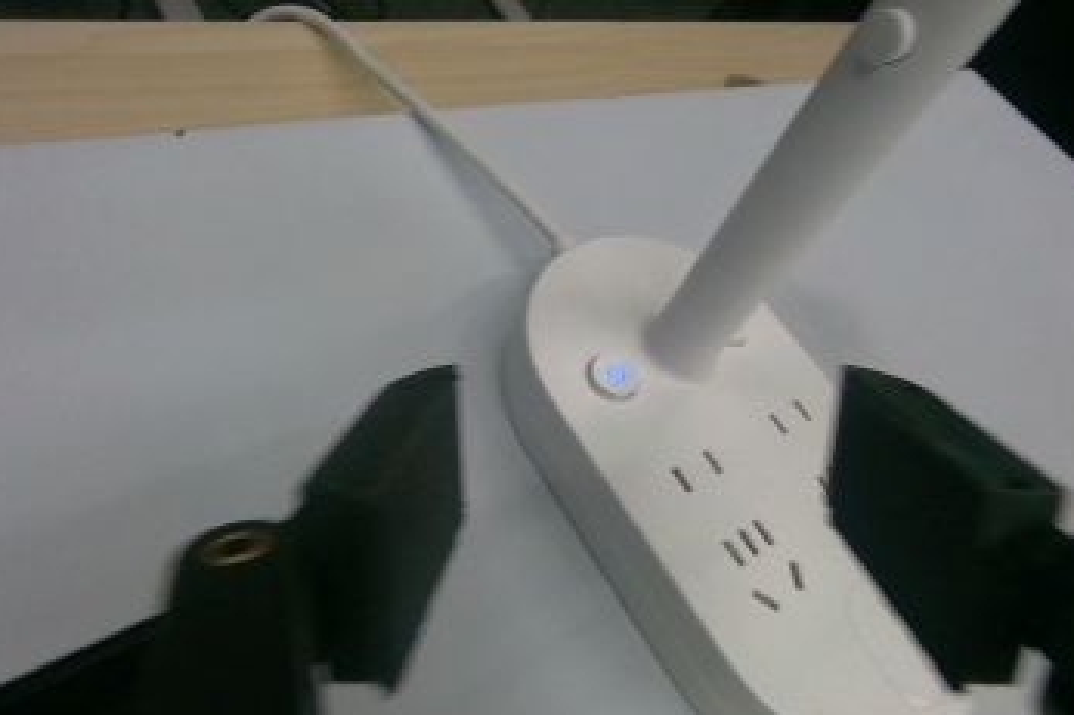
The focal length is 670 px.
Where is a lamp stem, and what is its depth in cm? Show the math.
Position in the image: (800, 187)
Endpoints: (783, 134), (852, 192)
Apparent span = √((852 − 783)² + (192 − 134)²) = 90 px
Physical span ≈ 2.0 cm
Depth = focal length × physical span ÷ apparent span = 670 × 2.0 ÷ 90 = 14.9 cm
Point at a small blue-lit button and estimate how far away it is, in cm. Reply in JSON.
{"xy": [608, 376], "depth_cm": 19.7}
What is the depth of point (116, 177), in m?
0.214
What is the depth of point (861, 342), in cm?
30.3
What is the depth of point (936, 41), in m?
0.123
